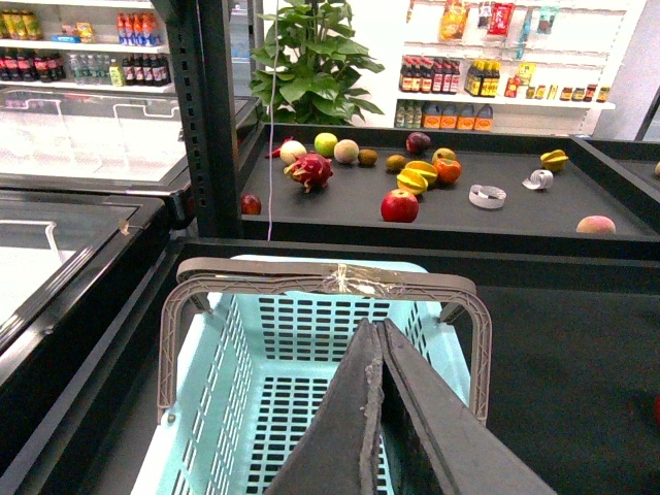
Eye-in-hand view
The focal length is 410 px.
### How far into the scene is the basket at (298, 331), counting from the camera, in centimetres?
62.5 cm

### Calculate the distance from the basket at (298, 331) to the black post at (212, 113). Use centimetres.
42.3 cm

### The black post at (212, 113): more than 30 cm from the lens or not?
Yes

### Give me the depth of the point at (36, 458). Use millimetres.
447 mm

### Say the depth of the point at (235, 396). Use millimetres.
537 mm

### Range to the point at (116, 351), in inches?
23.2 in

